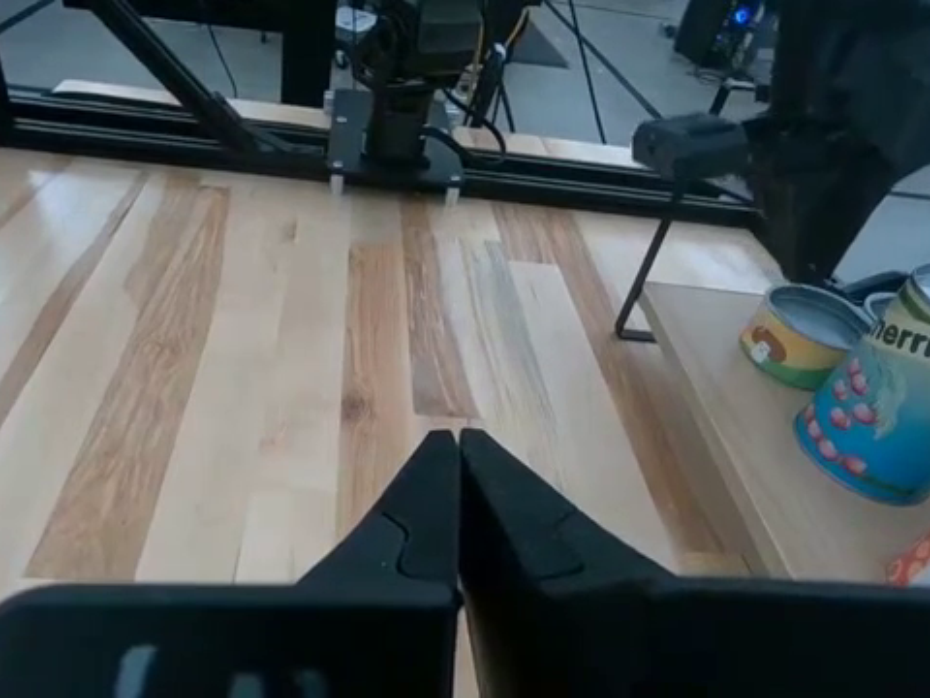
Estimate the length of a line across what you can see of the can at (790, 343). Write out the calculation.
Actual size ~ 6.4 cm
Edge pixels: (767, 373), (831, 293)
Size in the image = sqrt((831 - 767)**2 + (373 - 293)**2) = 102 px
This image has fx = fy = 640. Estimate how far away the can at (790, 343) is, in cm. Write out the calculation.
Depth = focal length * actual size / size in the image = 640 * 6.4 / 102 = 40.2 cm
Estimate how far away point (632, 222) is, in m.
0.624
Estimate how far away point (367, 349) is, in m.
0.427
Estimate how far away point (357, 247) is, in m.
0.525
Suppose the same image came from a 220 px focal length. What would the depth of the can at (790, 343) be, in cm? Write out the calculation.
Depth = focal length * actual size / size in the image = 220 * 6.4 / 102 = 13.8 cm
